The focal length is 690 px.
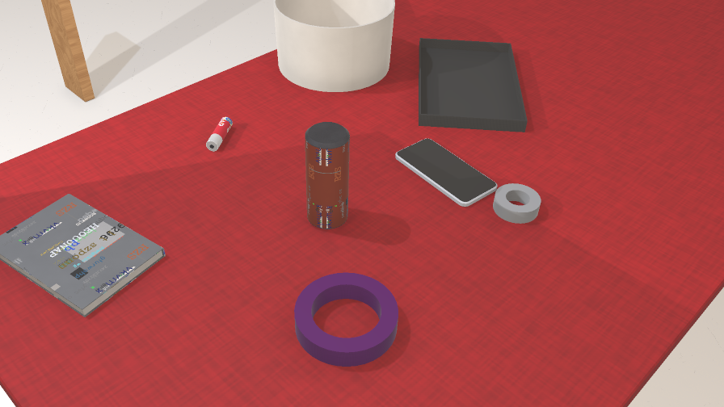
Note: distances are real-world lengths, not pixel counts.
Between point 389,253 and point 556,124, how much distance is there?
401mm

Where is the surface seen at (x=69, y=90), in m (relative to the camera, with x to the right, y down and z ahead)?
(-1.059, -0.408, 2.501)

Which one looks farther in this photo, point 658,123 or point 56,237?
point 658,123

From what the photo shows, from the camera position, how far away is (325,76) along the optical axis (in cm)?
112.0

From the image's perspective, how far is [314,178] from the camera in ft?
2.725

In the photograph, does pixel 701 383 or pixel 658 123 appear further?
pixel 701 383

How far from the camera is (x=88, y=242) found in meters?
0.832

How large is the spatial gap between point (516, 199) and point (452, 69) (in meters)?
0.356

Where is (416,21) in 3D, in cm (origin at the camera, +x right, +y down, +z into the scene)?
(10.6, -35.5, 134.9)

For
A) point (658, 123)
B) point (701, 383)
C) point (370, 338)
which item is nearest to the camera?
point (370, 338)

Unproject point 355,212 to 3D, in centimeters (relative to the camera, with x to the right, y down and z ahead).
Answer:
(-0.9, 1.2, 91.0)

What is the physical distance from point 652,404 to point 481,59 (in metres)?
0.902

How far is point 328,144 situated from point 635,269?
0.404 meters

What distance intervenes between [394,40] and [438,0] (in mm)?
208

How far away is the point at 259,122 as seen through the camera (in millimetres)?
1065

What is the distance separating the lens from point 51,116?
93.35 inches

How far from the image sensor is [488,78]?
1.182 m

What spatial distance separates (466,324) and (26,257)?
20.34 inches

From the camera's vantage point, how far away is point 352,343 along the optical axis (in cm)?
71.6

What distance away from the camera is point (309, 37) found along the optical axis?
42.50 inches

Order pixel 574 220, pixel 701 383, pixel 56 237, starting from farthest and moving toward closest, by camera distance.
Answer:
pixel 701 383 > pixel 574 220 > pixel 56 237

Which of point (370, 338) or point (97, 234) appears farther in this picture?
point (97, 234)

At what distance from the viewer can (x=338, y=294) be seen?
0.787 m
